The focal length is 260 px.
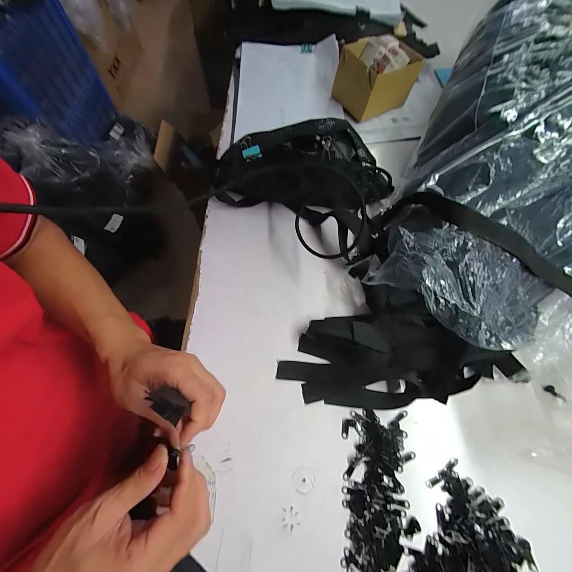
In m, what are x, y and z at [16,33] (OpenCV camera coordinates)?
(-0.946, -0.884, 0.914)

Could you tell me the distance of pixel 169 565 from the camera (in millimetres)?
201

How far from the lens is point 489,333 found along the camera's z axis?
282 millimetres

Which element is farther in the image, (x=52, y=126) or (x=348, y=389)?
(x=52, y=126)

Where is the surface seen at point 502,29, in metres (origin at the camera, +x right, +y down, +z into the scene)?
(0.339, -0.401, 0.408)

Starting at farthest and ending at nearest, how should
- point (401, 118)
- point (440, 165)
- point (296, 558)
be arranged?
point (401, 118)
point (440, 165)
point (296, 558)

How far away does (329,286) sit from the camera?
0.391m

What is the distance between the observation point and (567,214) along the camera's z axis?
1.073 ft

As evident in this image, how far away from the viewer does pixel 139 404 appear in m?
0.248

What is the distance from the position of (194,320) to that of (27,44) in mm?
1377

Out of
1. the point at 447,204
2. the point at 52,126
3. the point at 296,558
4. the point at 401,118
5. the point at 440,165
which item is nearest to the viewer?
the point at 296,558

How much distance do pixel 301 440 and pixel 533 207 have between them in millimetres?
401

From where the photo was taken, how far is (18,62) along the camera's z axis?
945mm

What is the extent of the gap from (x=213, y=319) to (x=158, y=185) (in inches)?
49.24

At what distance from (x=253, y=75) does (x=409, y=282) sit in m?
0.741

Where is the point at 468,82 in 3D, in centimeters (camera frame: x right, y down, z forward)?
(27.7, -31.0, 39.6)

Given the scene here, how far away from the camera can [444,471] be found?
30.6cm

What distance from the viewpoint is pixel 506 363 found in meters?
0.341

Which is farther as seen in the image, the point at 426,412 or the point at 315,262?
the point at 315,262

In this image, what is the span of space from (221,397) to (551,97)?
1.803ft

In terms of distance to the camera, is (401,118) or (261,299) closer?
(261,299)

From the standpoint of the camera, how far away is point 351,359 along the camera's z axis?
33.5cm

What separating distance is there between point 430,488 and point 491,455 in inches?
3.42
